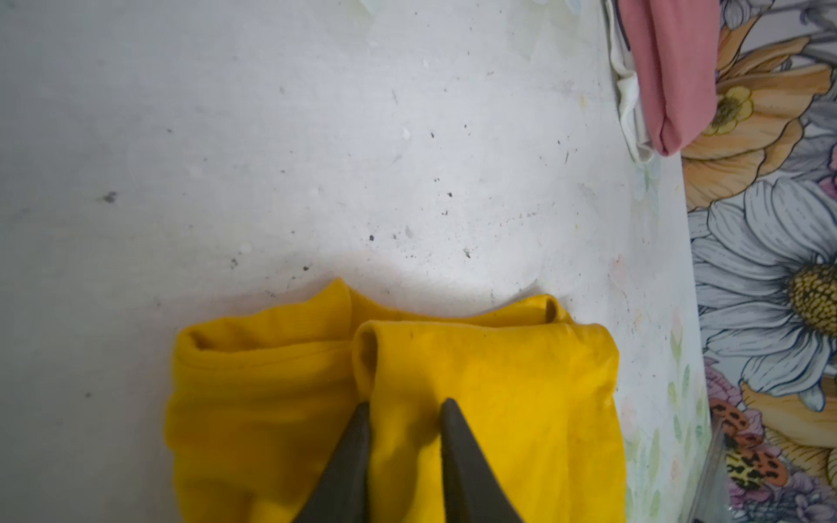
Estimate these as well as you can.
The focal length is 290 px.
- For alignment with the cloth @ (274, 373), how much vertical motion in the tool frame does the gripper need? No need to be exact.
- That's 2 cm up, gripper frame.
- Relative to the hand, does the cloth @ (274, 373) fall on the left or right?
- It's left for the cloth @ (274, 373).
